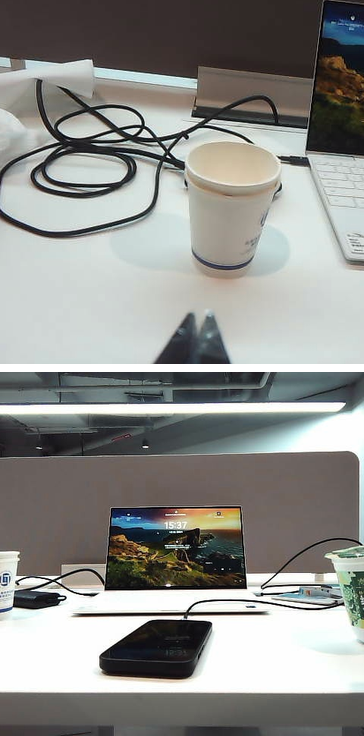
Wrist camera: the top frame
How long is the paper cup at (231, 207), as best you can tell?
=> Estimated 110 mm.
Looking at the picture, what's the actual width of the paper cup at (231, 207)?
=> It measures about 60 mm.
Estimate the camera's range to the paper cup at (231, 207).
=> Roughly 284 mm.
